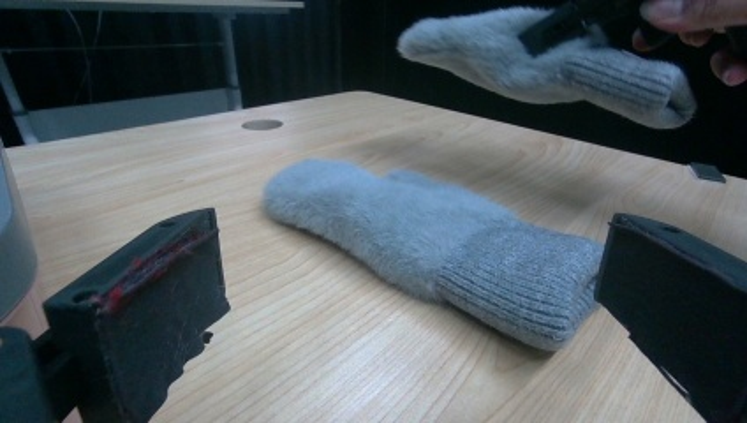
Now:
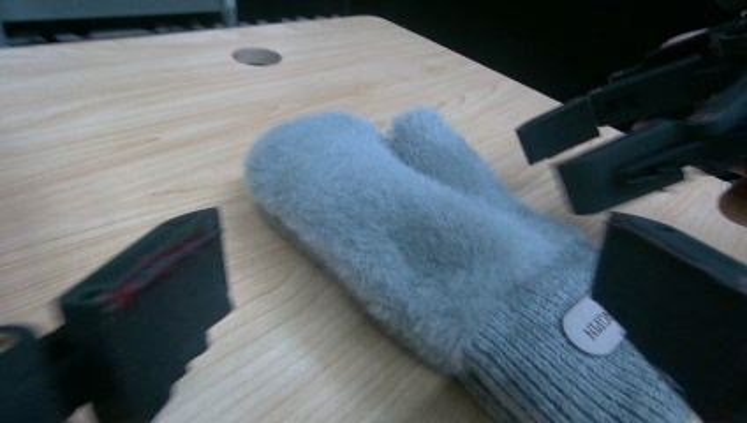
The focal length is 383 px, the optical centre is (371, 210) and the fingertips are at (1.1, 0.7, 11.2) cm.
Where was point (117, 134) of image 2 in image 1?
[151, 180]
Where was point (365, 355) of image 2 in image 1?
[364, 296]
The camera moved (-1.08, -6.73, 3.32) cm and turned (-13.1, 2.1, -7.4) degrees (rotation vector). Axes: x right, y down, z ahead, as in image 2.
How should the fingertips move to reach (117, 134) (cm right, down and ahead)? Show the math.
Same point in image 1: (151, 180)
Lens distortion: small
Without the rotation = (151, 180) rotated by (13.1, -2.1, 7.4) degrees = (131, 55)
Disparity in y = 55 - 134 = -79 px
Pixels from centre = 55 - 210 = -155 px
Depth = (focal length * move down - pixels from centre * move ahead) / disparity = (383 * (-6.73) - (-155) * 3.32) / (-79) = (-2577.59 - (-514.6)) / (-79) = -2062.99 / (-79) = 26.1 cm
Right of the camera ≈ -17.6 cm
Down from the camera ≈ -5.2 cm
Offset = (right, down, depth) - fingertips = (-17.6, -5.2, 26.1) - (1.1, 0.7, 11.2) = (-18.7, -5.9, 14.9) cm
Is that point where the fingertips would close? no
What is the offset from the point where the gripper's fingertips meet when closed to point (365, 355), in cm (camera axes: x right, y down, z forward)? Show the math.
Same point in image 1: (364, 296)
Lens distortion: small
Without the rotation = (364, 296) rotated by (13.1, -2.1, 7.4) degrees = (345, 205)
Disparity in y = 205 - 355 = -150 px
Pixels from centre = 205 - 210 = -5 px
Depth = (focal length * move down - pixels from centre * move ahead) / disparity = (383 * (-6.73) - (-5) * 3.32) / (-150) = (-2577.59 - (-16.6)) / (-150) = -2560.99 / (-150) = 17.1 cm
Right of the camera = (x - centre x) * depth / focal length = (365 - 371) * 17.1 / 383 = -0.3 cm
Down from the camera = (y - centre y) * depth / focal length = (355 - 210) * 17.1 / 383 = 6.5 cm
Offset = (right, down, depth) - fingertips = (-0.3, 6.5, 17.1) - (1.1, 0.7, 11.2) = (-1.4, 5.8, 5.9) cm
Is that point where the fingertips would close? no
